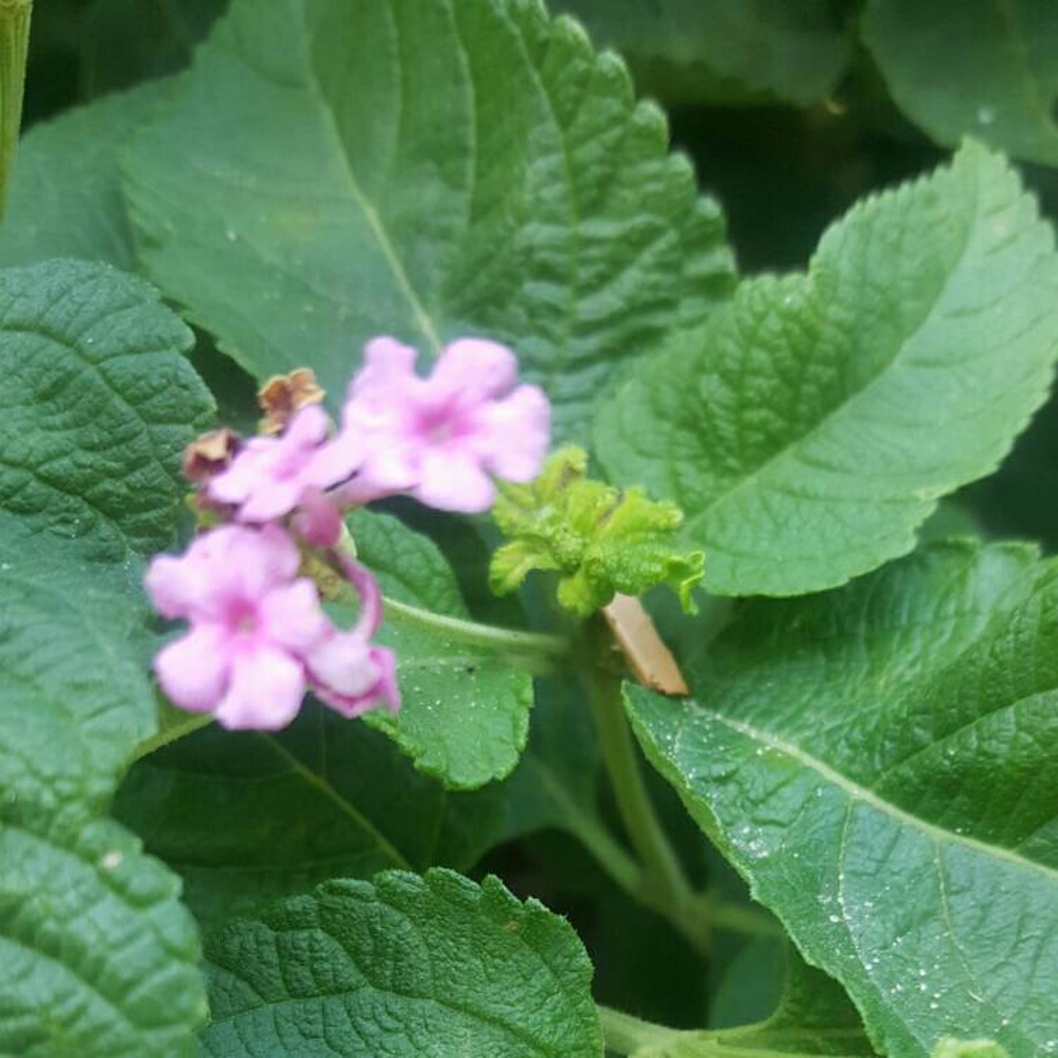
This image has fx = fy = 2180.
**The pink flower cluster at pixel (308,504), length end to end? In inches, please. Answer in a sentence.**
Lengthwise, the pink flower cluster at pixel (308,504) comes in at around 1.2 inches.

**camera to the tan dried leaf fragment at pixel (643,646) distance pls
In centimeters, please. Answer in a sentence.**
The tan dried leaf fragment at pixel (643,646) lies at roughly 17.8 centimeters from the camera.

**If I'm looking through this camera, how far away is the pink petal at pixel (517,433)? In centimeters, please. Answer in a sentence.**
From the lens, the pink petal at pixel (517,433) is about 13.9 centimeters away.

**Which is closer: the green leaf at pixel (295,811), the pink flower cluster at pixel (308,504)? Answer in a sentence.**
Of the pink flower cluster at pixel (308,504) and the green leaf at pixel (295,811), the one nearer the lens is the pink flower cluster.

